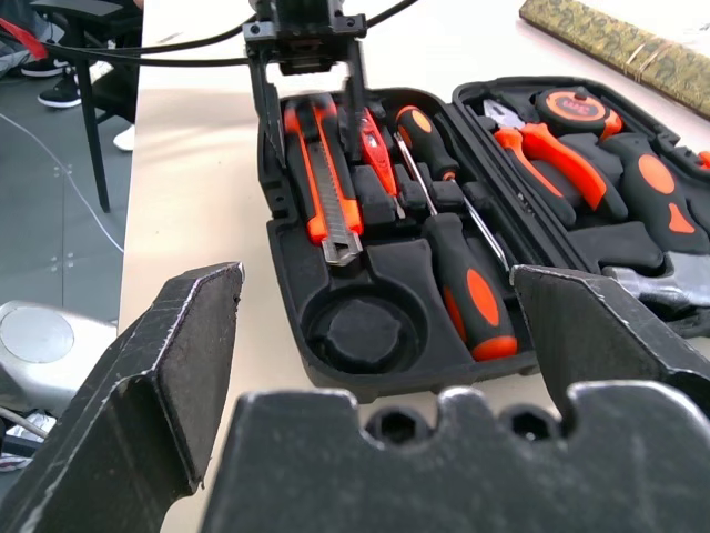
The picture puts point (361, 106) at a depth of 267 millimetres.
When point (588, 288) and point (402, 96) are compared by distance to the camera, the closer is point (588, 288).
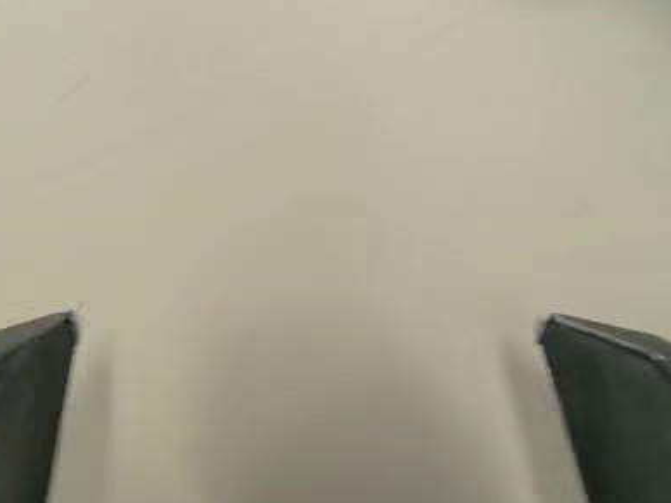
The picture puts point (208, 407) at a depth of 109 millimetres.
When point (220, 412) and point (45, 350) are compared by distance to the camera, the closer is point (45, 350).
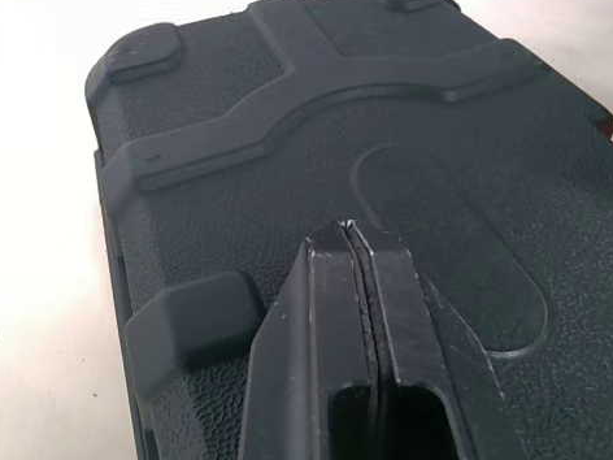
The picture puts point (270, 355) at a depth of 63 millimetres.
When point (334, 282) and point (221, 147) are compared by distance to the camera, the closer is point (334, 282).
